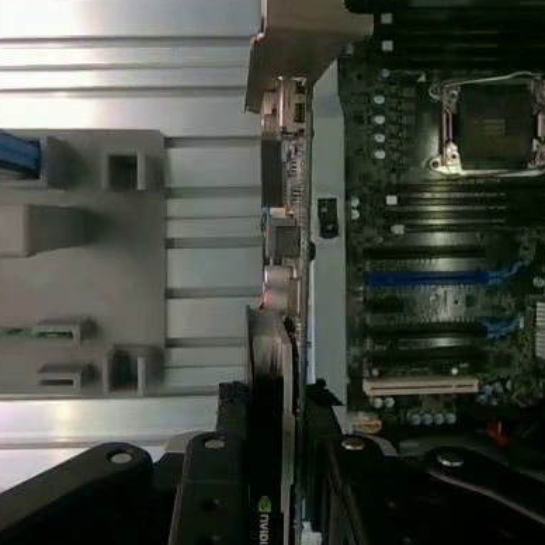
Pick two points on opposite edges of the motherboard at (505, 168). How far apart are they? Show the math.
True span ≈ 30.1 cm
Edges: (501, 19), (513, 406)
Span in the image = √((513 - 501)² + (406 - 19)²) = 387 px
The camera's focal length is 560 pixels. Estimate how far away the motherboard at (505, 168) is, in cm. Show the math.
Distance = focal length · true span / span in the image = 560 · 30.1 / 387 = 43.6 cm
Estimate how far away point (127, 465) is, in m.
0.096
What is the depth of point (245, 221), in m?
0.441
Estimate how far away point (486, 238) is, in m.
0.426
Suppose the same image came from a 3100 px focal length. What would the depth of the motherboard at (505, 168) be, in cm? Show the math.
Distance = focal length · true span / span in the image = 3100 · 30.1 / 387 = 241.1 cm
